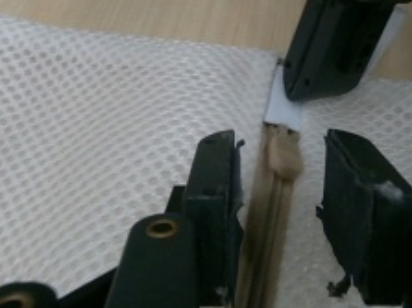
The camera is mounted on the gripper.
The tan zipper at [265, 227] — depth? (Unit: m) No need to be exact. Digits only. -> 0.11
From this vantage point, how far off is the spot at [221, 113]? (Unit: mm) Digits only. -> 139
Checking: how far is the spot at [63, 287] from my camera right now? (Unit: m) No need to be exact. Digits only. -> 0.10
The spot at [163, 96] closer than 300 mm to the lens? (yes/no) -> Yes.
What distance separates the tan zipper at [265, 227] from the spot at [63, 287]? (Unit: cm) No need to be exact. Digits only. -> 5
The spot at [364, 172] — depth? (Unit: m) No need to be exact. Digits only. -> 0.07
